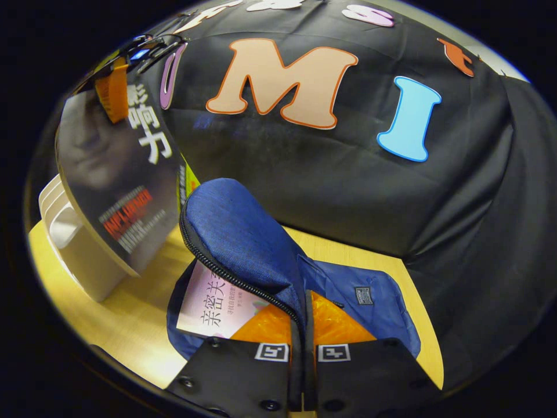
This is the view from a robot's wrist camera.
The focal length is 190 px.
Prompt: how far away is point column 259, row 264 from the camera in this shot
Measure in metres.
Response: Approximately 0.107 m

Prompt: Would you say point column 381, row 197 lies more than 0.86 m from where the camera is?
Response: No

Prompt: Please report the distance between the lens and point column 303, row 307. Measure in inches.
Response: Approximately 3.9 in

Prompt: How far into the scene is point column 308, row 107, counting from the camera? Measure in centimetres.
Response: Approximately 41.2 cm

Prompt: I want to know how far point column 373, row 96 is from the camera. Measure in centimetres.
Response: Approximately 35.8 cm

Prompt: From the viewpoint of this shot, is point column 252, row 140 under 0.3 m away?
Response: No

